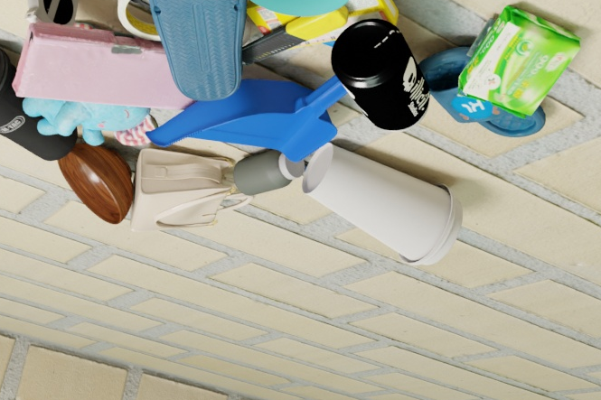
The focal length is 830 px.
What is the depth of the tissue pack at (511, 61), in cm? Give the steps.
Opposite edges: (539, 16), (498, 108)
Real size across the line of sight ~ 10.9 cm
Apparent size = sqrt((539 - 498)**2 + (108 - 16)**2) = 101 px
Depth = focal length * real size / apparent size = 830 * 10.9 / 101 = 89.6 cm
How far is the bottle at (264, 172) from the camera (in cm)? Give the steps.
Opposite edges: (233, 182), (304, 163)
Real size across the line of sight ~ 11.0 cm
Apparent size = sqrt((304 - 233)**2 + (182 - 163)**2) = 73 px
Depth = focal length * real size / apparent size = 830 * 11.0 / 73 = 125.1 cm
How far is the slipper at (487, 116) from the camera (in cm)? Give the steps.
Opposite edges: (431, 54), (527, 136)
Real size across the line of sight ~ 15.1 cm
Apparent size = sqrt((527 - 431)**2 + (136 - 54)**2) = 126 px
Depth = focal length * real size / apparent size = 830 * 15.1 / 126 = 99.5 cm
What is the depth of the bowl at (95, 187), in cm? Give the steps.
Opposite edges: (71, 148), (128, 211)
Real size across the line of sight ~ 13.5 cm
Apparent size = sqrt((128 - 71)**2 + (211 - 148)**2) = 85 px
Depth = focal length * real size / apparent size = 830 * 13.5 / 85 = 131.8 cm
